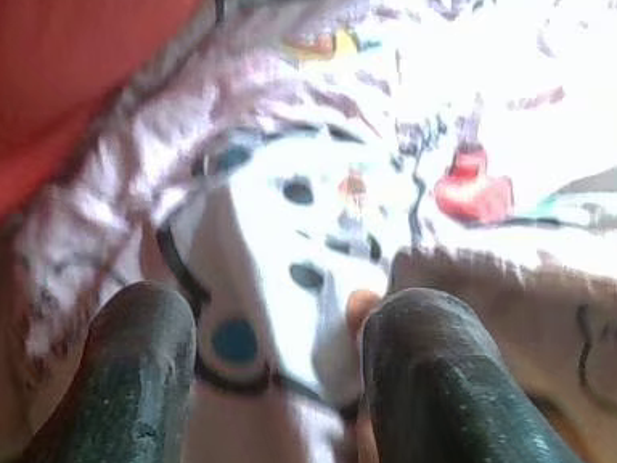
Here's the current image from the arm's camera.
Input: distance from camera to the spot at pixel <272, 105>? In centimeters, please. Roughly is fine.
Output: That's 45 cm.
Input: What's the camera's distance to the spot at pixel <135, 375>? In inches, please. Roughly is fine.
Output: About 3 in from the camera.
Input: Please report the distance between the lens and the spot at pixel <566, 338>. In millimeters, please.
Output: Estimated at 342 mm.
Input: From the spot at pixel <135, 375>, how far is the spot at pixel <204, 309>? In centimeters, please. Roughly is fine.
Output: Approximately 28 cm.
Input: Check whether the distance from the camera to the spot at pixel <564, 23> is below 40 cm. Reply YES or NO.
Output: NO.
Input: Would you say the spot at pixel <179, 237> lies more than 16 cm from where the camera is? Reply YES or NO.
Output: YES.
